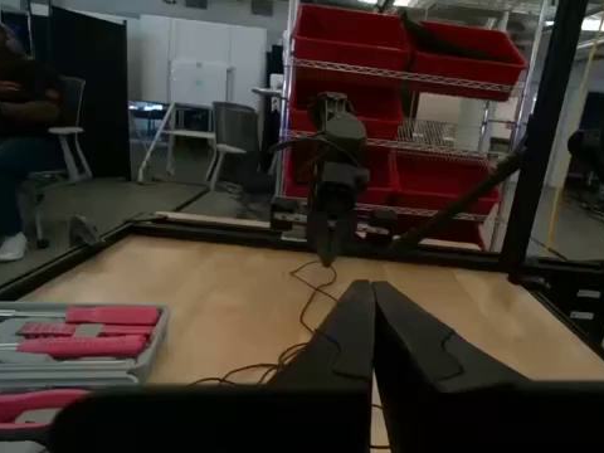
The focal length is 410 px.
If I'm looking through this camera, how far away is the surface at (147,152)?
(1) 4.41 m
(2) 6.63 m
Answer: (1) 4.41 m
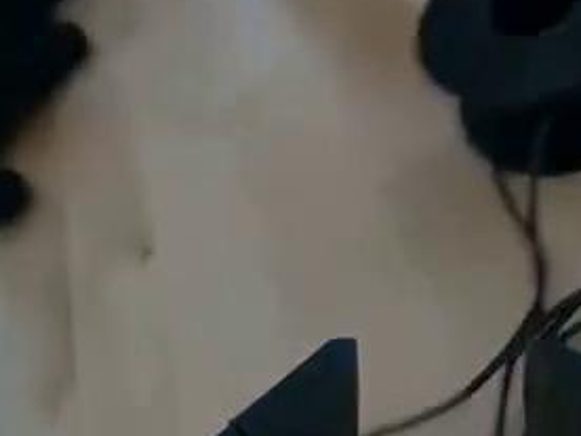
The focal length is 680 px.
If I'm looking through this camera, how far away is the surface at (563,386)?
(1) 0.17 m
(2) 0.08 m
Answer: (2) 0.08 m
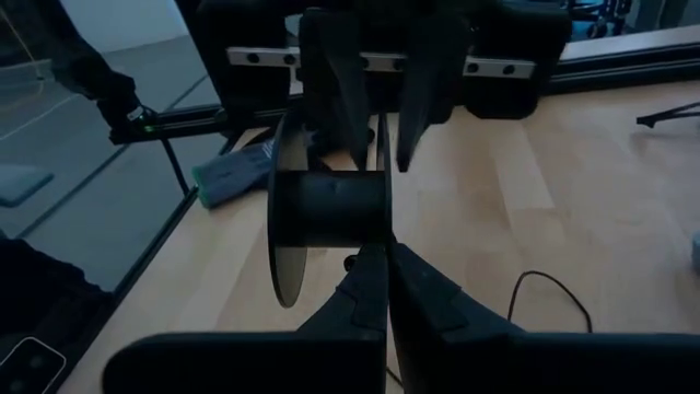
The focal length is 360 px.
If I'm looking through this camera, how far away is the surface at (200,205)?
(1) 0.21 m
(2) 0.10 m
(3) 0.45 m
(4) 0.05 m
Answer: (3) 0.45 m
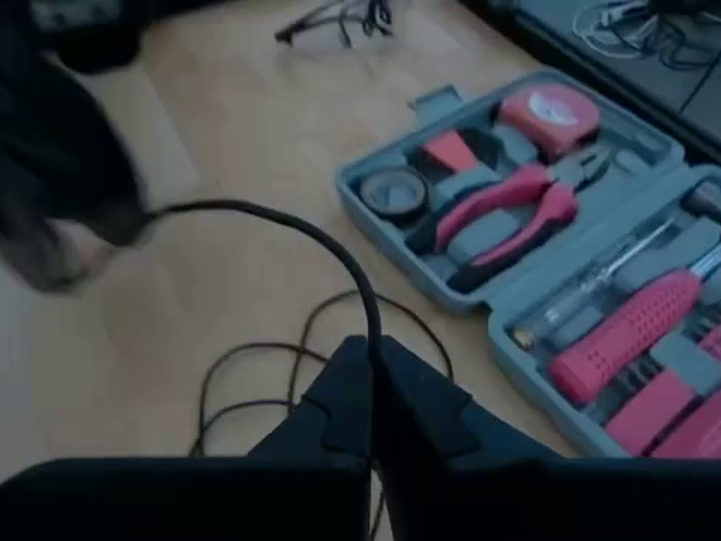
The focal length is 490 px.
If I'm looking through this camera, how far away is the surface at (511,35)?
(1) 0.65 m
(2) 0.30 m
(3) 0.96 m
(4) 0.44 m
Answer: (4) 0.44 m
